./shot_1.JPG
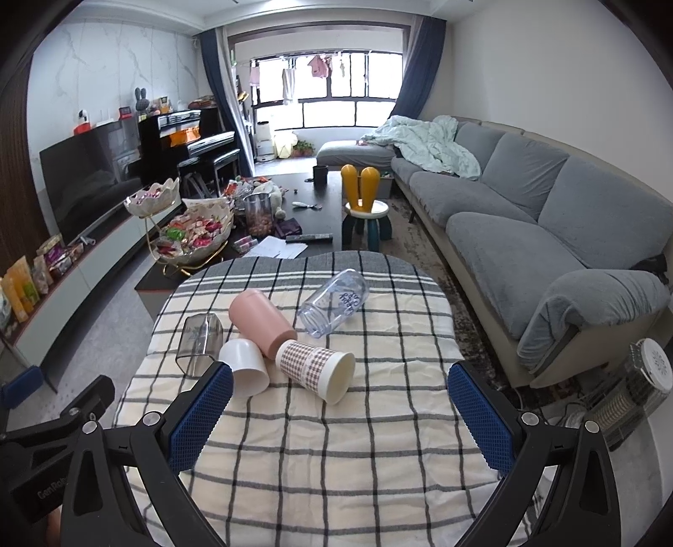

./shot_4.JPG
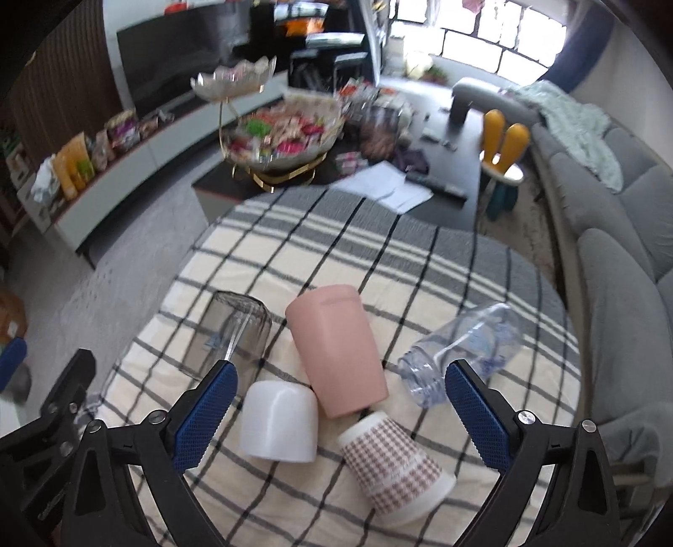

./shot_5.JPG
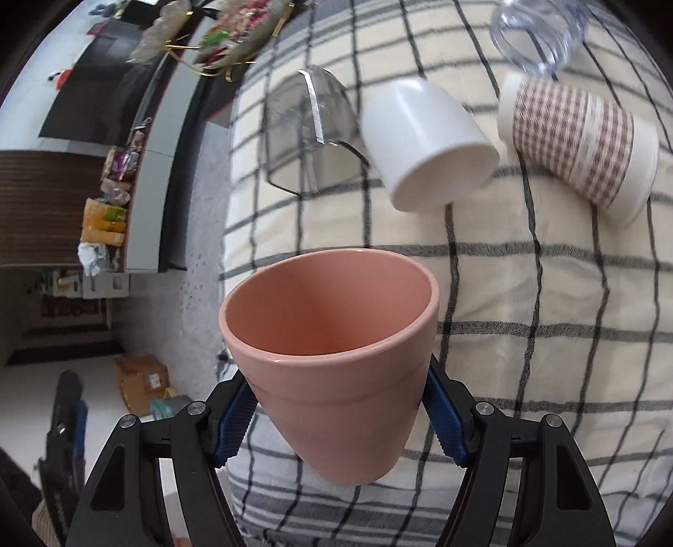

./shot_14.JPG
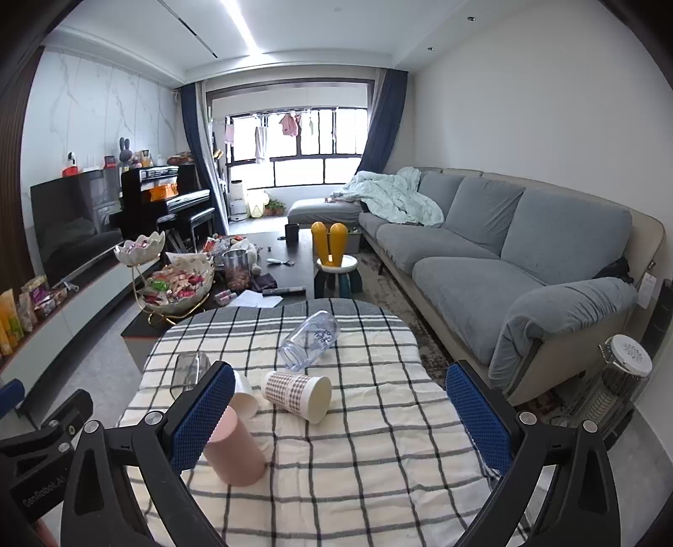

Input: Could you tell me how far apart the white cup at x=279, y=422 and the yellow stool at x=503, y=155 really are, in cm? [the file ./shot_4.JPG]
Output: 122
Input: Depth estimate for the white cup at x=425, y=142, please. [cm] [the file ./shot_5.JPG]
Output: 9
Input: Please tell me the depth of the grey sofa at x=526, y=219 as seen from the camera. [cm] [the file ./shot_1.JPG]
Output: 111
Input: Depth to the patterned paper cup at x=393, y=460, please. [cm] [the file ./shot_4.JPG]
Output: 16
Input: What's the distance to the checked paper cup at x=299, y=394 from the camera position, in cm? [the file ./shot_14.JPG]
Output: 33
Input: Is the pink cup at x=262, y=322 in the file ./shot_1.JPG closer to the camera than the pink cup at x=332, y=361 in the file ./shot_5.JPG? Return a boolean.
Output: false
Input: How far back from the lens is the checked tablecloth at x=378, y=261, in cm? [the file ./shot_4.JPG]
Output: 32
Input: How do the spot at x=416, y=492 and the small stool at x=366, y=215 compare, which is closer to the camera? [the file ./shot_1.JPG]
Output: spot at x=416, y=492
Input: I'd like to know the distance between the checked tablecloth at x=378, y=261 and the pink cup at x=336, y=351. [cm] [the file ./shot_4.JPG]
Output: 15
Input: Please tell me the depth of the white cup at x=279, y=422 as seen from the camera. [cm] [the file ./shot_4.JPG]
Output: 17
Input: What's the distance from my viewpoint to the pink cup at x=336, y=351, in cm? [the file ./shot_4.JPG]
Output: 20
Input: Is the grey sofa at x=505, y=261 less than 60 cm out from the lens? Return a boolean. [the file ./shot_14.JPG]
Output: false
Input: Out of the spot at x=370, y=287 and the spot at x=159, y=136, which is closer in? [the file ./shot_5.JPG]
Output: spot at x=370, y=287
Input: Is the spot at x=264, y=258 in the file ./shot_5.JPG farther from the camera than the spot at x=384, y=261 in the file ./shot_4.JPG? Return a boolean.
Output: false
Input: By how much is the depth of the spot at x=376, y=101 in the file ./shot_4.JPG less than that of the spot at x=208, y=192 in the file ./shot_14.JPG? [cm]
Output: 215
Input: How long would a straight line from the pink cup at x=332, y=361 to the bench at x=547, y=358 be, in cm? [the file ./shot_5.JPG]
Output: 14
